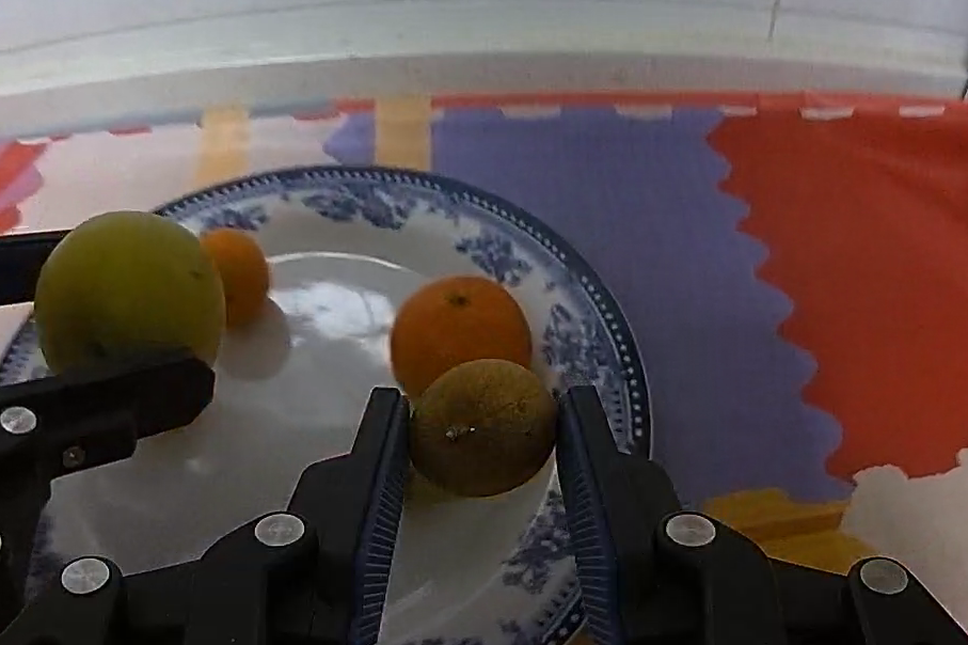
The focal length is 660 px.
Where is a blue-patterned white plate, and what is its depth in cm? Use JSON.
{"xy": [481, 604], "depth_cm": 14.1}
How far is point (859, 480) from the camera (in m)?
0.168
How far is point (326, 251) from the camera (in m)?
0.242
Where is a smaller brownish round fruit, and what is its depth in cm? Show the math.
Location: (481, 430)
Edges: (482, 359), (482, 496)
Apparent size = 496 − 359 = 137 px
Actual size ≈ 2.3 cm
Distance from the camera = focal length × actual size / apparent size = 660 × 2.3 / 137 = 11.1 cm
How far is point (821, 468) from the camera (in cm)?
17.3
